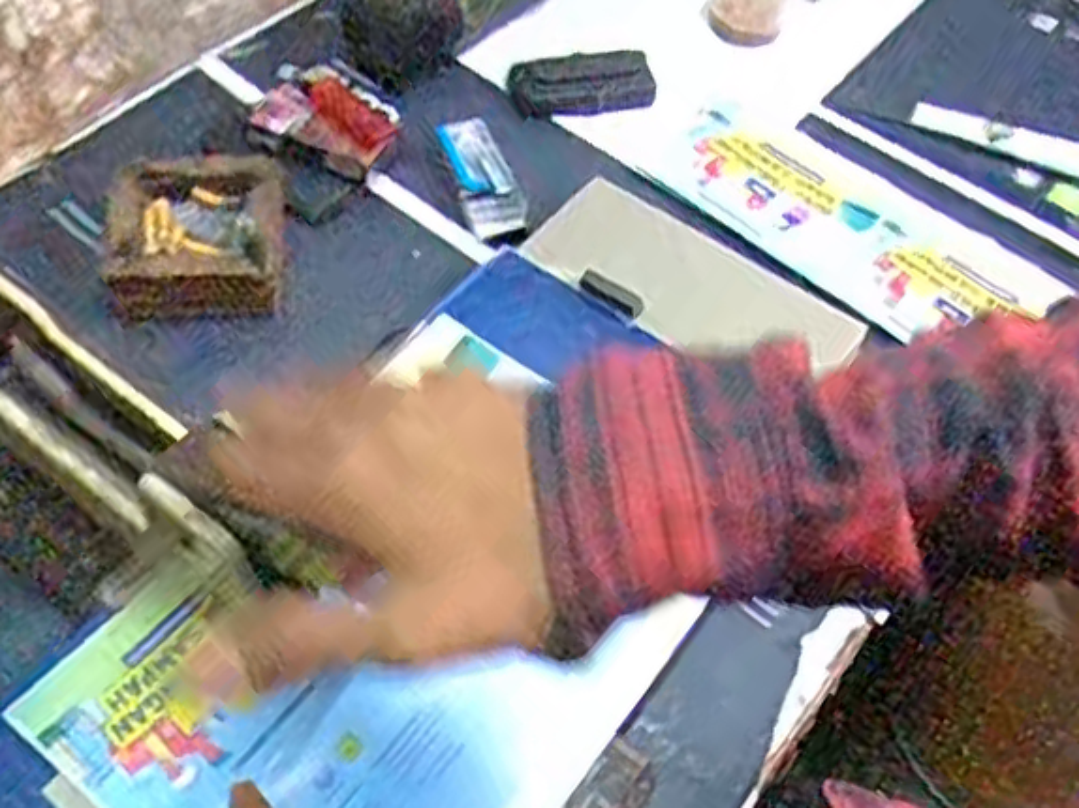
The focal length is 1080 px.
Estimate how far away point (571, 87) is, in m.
0.768
